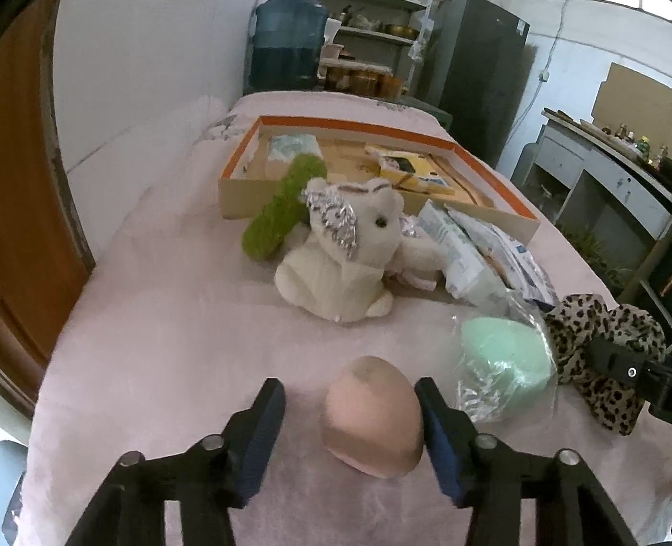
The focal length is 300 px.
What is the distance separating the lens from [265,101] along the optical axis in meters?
0.63

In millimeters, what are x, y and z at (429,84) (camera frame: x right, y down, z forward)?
(663, -1433, 1802)

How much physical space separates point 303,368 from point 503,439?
0.346 feet

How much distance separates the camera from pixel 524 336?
11.8 centimetres

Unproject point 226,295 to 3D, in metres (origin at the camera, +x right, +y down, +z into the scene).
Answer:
(-0.062, 0.011, 0.158)

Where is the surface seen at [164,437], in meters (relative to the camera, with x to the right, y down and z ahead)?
(-0.073, 0.065, 0.094)

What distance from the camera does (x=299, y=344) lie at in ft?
0.46

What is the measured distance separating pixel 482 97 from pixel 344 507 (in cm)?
242.1

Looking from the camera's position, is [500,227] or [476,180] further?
[476,180]

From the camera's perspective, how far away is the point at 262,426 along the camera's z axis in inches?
3.24

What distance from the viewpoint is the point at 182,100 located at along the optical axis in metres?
0.33

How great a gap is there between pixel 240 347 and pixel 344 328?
0.05m

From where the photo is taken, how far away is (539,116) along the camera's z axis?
160.3 centimetres

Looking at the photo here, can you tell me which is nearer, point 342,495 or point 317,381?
point 342,495

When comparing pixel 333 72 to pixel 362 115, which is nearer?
pixel 362 115

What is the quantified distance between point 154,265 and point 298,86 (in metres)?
1.01

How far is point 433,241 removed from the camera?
157mm

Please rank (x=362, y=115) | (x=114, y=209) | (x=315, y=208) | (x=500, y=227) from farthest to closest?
(x=362, y=115)
(x=500, y=227)
(x=114, y=209)
(x=315, y=208)

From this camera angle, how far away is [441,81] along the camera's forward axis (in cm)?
167.5

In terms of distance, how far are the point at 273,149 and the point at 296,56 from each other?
0.90 m

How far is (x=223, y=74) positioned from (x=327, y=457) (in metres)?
0.74

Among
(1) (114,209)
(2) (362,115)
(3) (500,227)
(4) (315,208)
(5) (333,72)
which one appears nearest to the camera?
(4) (315,208)

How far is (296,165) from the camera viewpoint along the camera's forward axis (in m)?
0.15
